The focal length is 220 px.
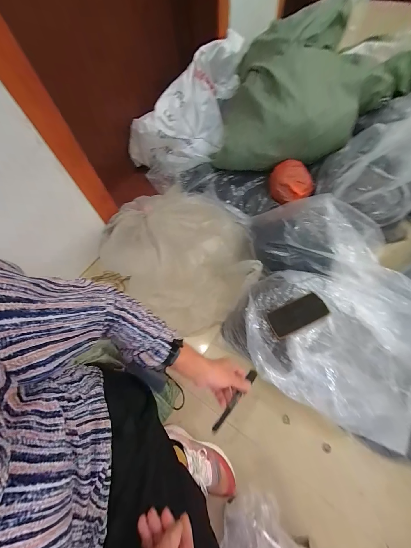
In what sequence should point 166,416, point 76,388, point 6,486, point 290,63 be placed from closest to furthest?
point 6,486
point 76,388
point 166,416
point 290,63

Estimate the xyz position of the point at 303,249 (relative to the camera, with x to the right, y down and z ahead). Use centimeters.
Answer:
(32.0, -8.1, 71.4)

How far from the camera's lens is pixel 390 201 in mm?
782

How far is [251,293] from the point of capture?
67.6cm

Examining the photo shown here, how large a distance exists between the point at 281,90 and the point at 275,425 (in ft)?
3.723

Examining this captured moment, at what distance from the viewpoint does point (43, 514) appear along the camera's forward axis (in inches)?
6.24

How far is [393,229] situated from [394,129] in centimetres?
34.7

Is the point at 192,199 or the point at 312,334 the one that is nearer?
the point at 312,334

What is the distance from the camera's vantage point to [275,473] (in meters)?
0.599

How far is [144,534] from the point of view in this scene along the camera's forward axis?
0.272 metres

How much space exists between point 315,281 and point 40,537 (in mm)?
672

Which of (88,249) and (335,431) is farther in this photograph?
(88,249)

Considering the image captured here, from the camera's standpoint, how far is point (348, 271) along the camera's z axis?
674 millimetres

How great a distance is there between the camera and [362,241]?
2.327ft

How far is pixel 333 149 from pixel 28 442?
4.013 ft

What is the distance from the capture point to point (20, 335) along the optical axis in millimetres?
159

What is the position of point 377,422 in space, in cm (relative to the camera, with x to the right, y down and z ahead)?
(38.4, 33.0, 48.8)

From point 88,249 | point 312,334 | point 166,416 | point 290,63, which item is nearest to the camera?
point 166,416

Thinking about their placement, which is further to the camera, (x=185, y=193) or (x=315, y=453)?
(x=185, y=193)

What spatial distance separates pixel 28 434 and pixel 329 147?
1.204 m

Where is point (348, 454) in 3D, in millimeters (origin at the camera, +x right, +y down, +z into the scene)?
(406, 510, 619)

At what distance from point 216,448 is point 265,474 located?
0.147m

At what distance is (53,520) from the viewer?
17.0 cm
